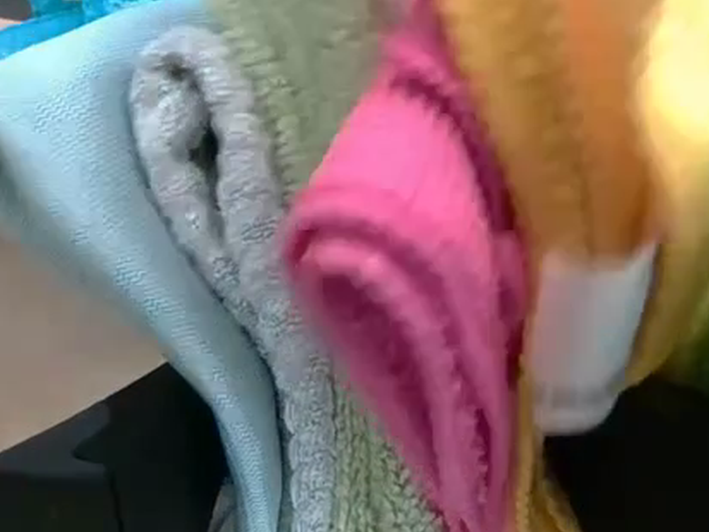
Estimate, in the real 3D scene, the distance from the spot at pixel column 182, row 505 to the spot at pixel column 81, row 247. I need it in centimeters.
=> My estimate is 3.9 centimeters.
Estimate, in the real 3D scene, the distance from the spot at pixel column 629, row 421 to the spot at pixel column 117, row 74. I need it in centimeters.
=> My estimate is 8.8 centimeters.
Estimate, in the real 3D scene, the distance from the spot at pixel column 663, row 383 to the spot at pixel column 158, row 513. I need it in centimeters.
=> My estimate is 7.0 centimeters.
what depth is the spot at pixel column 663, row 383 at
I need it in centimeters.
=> Maybe 8.0 centimeters.
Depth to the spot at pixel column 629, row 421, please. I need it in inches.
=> Its depth is about 3.0 inches.
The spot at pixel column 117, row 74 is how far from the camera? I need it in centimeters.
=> Looks like 8.2 centimeters.
